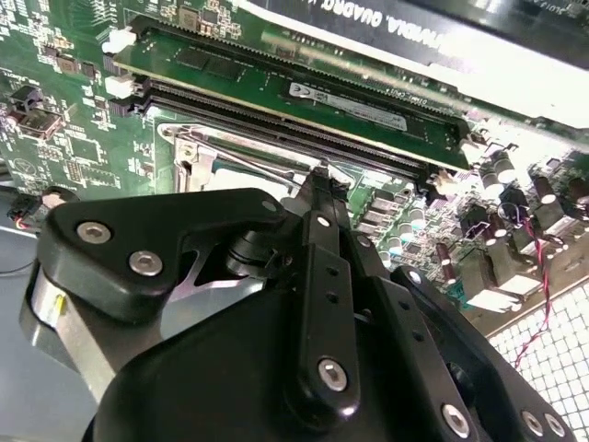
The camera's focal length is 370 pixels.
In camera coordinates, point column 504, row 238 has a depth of 8 inches.
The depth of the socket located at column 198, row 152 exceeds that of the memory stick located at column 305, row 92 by 2 inches.
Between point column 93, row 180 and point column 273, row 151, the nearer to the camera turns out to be point column 273, row 151.
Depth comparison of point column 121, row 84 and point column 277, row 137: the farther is point column 277, row 137.
